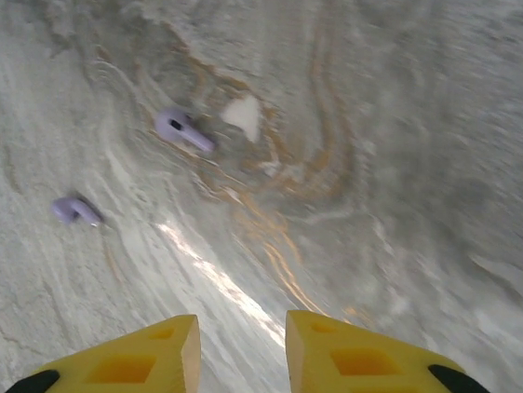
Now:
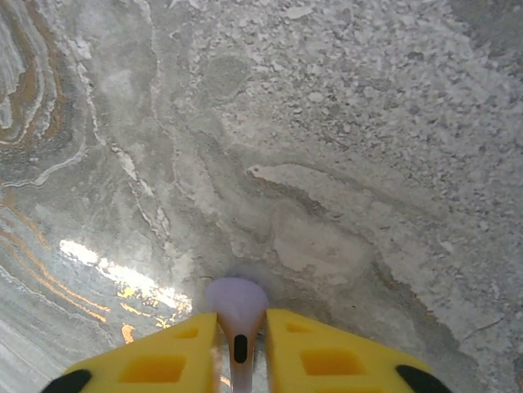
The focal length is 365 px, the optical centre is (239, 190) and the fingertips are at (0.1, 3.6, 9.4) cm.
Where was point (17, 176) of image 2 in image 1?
[294, 213]
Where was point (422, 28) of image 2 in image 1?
out of view
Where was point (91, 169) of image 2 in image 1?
[350, 223]
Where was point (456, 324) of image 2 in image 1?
out of view
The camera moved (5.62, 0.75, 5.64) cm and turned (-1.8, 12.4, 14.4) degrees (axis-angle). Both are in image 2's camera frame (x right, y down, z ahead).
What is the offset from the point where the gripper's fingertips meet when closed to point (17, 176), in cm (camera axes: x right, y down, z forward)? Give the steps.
Match in image 1: (294, 213)
Lens distortion: small
Without the rotation = (294, 213) rotated by (1.8, -12.4, -14.4) degrees = (218, 197)
Disparity in x = 218 − 17 = 201 px
Pixels from centre = 218 − 239 = -21 px
Depth = (focal length × move right − pixels from centre × move ahead) / disparity = (365 × 5.62 − (-21) × 5.64) / 201 = (2051.3 − (-118.44)) / 201 = 2169.74 / 201 = 10.8 cm
Right of the camera = (x − centre x) × depth / focal length = (17 − 239) × 10.8 / 365 = -6.6 cm
Down from the camera = (y − centre y) × depth / focal length = (176 − 190) × 10.8 / 365 = -0.4 cm
From the fingertips = (right, down, depth) − fingertips = (-6.6, -0.4, 10.8) − (0.1, 3.6, 9.4) = (-6.7, -4.0, 1.4) cm
Between the fingers? no
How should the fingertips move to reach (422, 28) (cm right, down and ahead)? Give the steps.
Match in image 1: out of view, so can't triangulate
Estimated depth ≈ 8.2 cm
Right of the camera = (x − centre x) × depth / focal length = (422 − 239) × 8.2 / 365 = 4.1 cm
Down from the camera = (y − centre y) × depth / focal length = (28 − 190) × 8.2 / 365 = -3.6 cm
From the fingertips = (right, down, depth) − fingertips = (4.1, -3.6, 8.2) − (0.1, 3.6, 9.4) = (4.0, -7.2, -1.2) cm
Between the fingers? no
